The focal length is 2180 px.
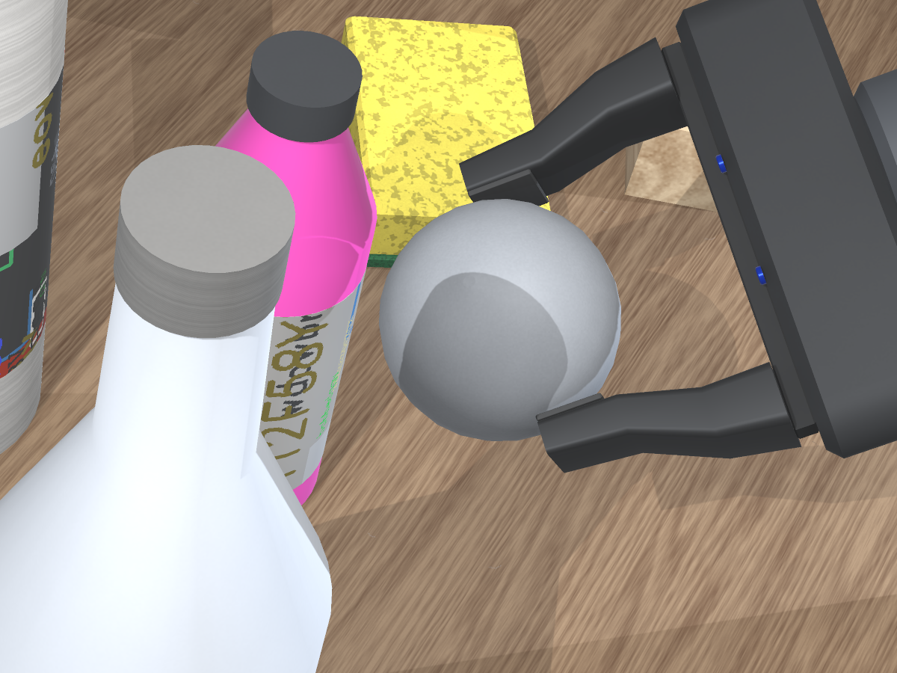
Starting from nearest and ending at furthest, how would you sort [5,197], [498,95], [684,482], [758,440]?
[758,440], [5,197], [684,482], [498,95]

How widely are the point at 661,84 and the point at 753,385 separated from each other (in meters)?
0.090

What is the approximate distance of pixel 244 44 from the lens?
84.6 cm

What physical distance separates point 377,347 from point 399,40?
0.425ft

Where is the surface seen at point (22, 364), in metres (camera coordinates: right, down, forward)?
(-0.132, 0.009, 0.677)

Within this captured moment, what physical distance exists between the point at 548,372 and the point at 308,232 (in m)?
0.081

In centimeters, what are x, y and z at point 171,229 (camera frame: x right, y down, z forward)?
(-4.7, -1.8, 36.8)

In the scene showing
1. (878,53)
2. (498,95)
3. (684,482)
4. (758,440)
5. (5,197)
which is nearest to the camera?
(758,440)

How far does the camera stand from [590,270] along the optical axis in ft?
1.905

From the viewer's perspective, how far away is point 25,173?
60.9cm

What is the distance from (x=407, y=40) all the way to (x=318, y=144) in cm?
23.6

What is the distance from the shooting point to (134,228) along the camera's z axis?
1.202 ft

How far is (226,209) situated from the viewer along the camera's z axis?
37.3 cm

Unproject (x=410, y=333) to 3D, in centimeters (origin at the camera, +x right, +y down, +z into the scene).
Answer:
(-1.0, -0.1, 57.8)

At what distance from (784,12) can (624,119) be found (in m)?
0.052

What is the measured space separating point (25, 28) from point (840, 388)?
0.754 feet

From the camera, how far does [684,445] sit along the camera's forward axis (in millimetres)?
574

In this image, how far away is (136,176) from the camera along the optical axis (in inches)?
14.74

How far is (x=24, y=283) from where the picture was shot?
2.117ft

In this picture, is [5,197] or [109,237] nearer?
[5,197]

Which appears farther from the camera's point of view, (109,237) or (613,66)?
(109,237)

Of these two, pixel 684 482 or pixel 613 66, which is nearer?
pixel 613 66

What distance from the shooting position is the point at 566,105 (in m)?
0.601
